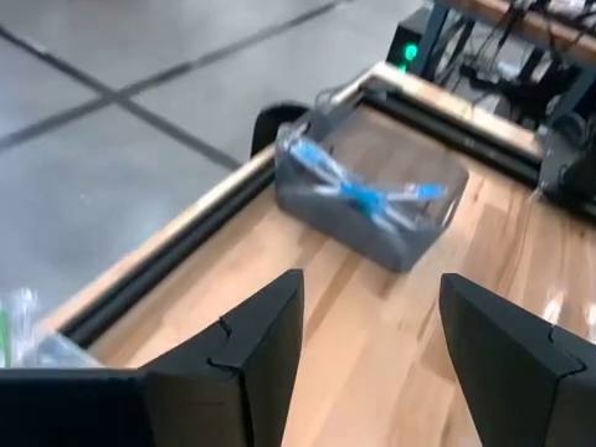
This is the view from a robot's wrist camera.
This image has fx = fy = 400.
### Depth reading at pixel x=112, y=42 (centimeters)? Just the number.
236.1

### Tell me the distance from the camera to pixel x=510, y=257. Use centimeters. Just the number.
47.5

### Find the depth of the grey bin at pixel x=366, y=204. Use centimeters. Just the number.
44.7

### How far away does pixel x=292, y=198 sit from the point where this was shot (centimeters)? Just the number.
44.6

